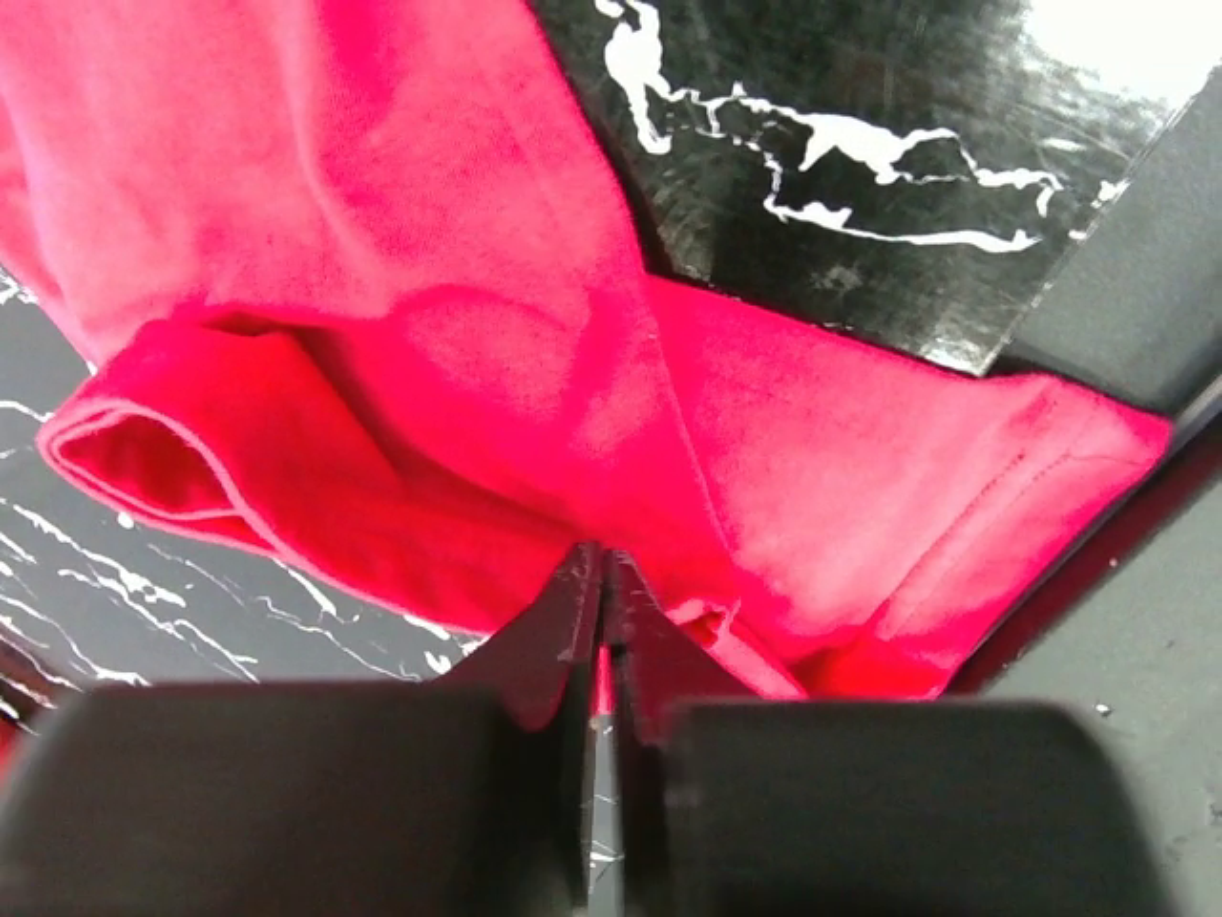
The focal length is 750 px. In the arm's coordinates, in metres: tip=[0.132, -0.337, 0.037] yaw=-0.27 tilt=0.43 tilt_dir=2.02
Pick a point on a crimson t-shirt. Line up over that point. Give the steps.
Crimson t-shirt: at (478, 344)
Where the gripper would land: (630, 510)
Gap right in the picture ≈ -0.031 m
Gap up in the picture ≈ 0.037 m
Picture right, in the arm's axes = (cos(yaw), sin(yaw)) = (cos(-0.27), sin(-0.27)) = (0.964, -0.267)
Picture up, in the arm's axes = (-sin(yaw), cos(yaw)) = (0.267, 0.964)
Move = gap right × picture right + gap up × picture up = -0.031 × (0.964, -0.267) + 0.037 × (0.267, 0.964) = (-0.020, 0.044) m
New position = tip + move = (0.132, -0.337) + (-0.020, 0.044) = (0.112, -0.293) m
Length of the move = √((-0.020)² + 0.044²) = 0.048 m
Lined up before moving (within 0.02 m)? 0.048 ≥ 0.02, so no
